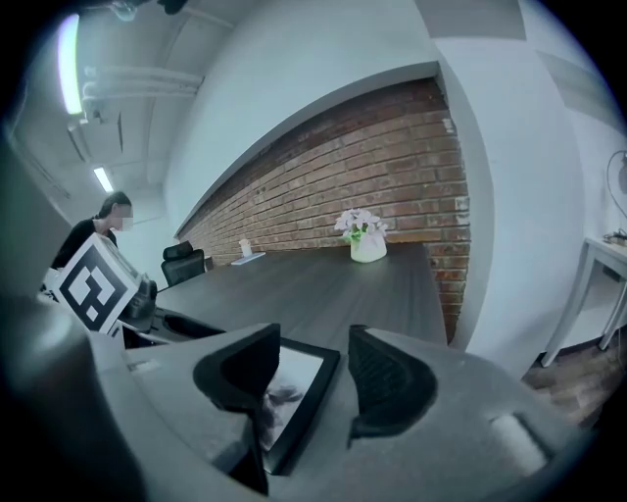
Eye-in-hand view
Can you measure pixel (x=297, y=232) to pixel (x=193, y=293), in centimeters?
around 63.4 centimeters
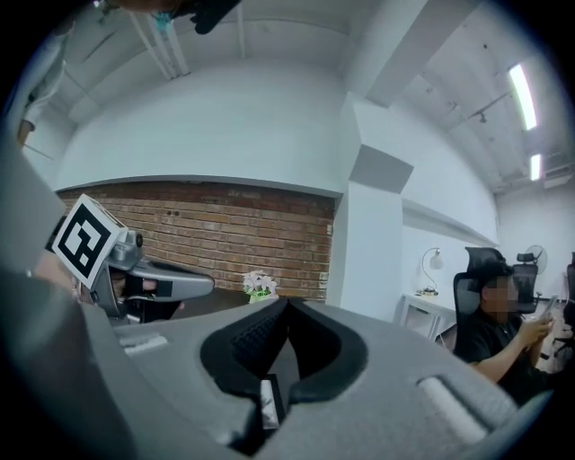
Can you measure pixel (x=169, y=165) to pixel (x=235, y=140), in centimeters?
around 48.3 centimeters
